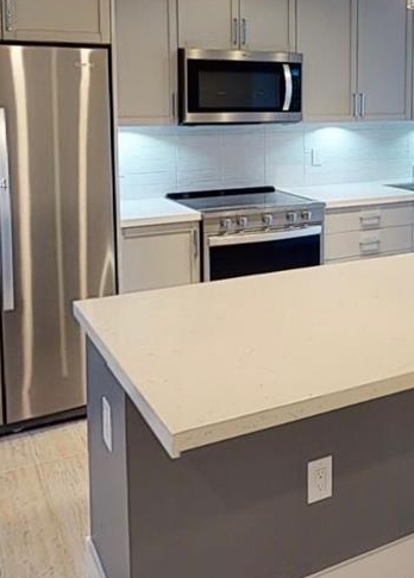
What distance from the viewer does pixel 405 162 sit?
16.9 feet

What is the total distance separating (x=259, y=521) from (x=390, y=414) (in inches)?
19.3

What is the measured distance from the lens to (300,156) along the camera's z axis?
471 cm

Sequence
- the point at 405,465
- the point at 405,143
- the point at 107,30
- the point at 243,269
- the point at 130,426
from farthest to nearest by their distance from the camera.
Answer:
1. the point at 405,143
2. the point at 243,269
3. the point at 107,30
4. the point at 405,465
5. the point at 130,426

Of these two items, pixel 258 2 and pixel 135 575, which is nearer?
pixel 135 575

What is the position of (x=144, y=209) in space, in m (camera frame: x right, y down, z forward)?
(-0.34, -0.46, 3.98)

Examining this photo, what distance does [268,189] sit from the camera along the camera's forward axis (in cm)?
462

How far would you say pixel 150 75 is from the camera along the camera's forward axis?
12.6ft

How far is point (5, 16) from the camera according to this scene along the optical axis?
10.3 feet

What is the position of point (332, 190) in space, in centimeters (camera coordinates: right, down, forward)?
(87, -68, 469)

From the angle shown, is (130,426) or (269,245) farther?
(269,245)

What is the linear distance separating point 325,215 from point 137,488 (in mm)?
2683

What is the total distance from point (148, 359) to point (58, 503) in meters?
1.48

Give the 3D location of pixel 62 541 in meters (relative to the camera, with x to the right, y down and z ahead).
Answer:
(-0.49, 0.87, 2.75)

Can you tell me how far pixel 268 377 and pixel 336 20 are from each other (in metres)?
3.38

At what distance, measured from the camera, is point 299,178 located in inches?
187

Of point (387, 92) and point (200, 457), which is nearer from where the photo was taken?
point (200, 457)

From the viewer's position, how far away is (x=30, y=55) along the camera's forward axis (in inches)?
123

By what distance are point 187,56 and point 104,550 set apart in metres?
2.58

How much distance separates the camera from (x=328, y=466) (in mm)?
2104

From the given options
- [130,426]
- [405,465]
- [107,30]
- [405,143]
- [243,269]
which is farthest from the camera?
[405,143]

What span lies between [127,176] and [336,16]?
169cm

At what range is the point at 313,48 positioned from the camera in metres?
4.25
